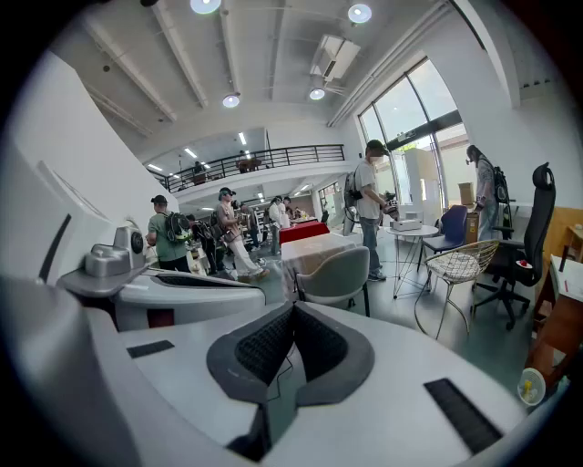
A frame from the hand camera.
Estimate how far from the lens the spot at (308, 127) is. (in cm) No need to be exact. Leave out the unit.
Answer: 503
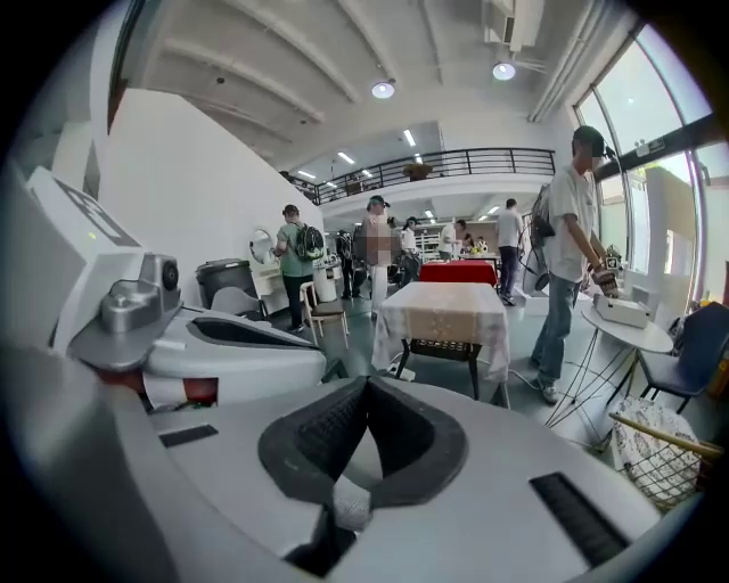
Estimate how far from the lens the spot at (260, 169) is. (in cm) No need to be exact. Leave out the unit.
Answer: 231
